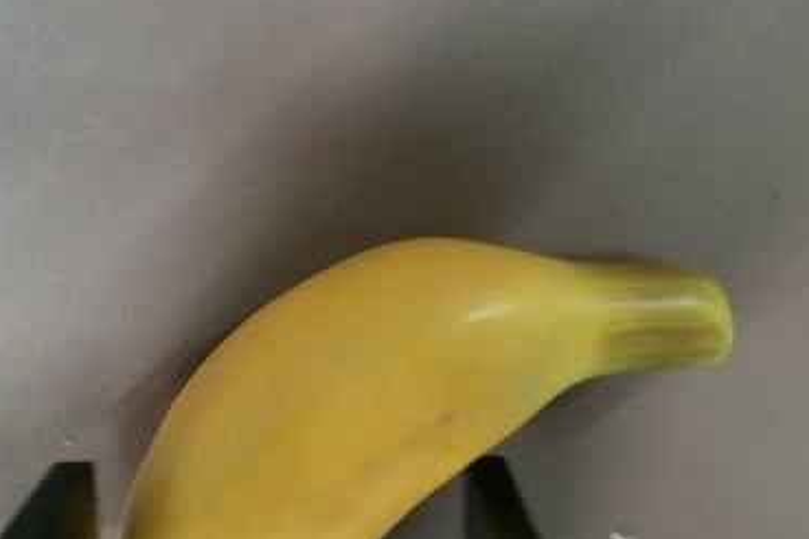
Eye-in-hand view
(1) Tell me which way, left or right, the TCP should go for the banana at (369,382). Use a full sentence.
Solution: To bring the tool in line with the banana at (369,382), nudge it right.
